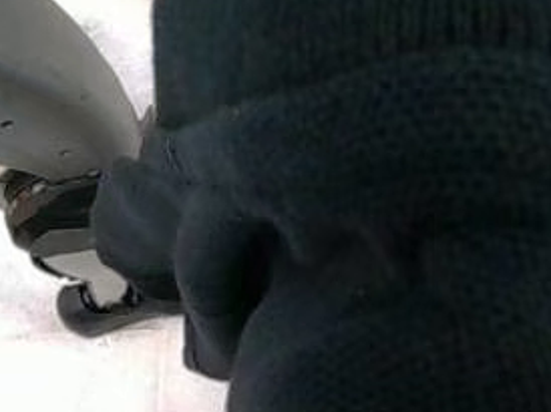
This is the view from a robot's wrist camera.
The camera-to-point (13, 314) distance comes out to 82 cm.
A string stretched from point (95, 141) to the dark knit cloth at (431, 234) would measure 36 cm.
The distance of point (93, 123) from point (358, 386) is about 35 cm.
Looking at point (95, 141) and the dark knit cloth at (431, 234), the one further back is point (95, 141).
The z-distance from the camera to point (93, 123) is 39 cm.
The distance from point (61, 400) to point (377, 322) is 78 cm.
